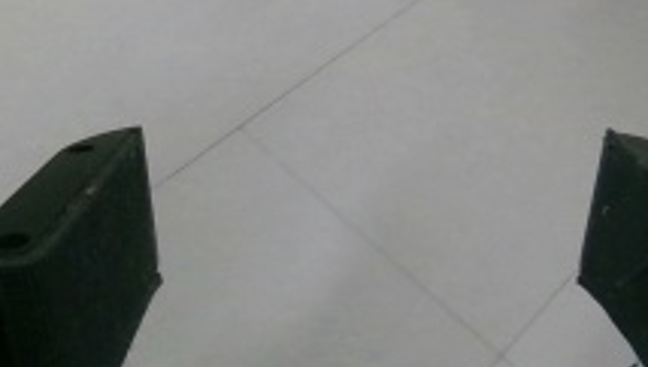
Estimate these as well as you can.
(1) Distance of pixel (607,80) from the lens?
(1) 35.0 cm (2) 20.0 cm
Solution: 2
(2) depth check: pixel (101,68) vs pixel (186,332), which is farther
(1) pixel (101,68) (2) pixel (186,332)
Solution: 1
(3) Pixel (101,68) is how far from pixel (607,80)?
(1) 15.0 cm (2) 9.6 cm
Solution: 1
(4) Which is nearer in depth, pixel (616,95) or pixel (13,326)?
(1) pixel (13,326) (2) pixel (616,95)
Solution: 1
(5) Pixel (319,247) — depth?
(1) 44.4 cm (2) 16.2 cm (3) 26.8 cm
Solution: 2
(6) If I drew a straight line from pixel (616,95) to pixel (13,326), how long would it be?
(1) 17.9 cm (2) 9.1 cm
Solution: 1
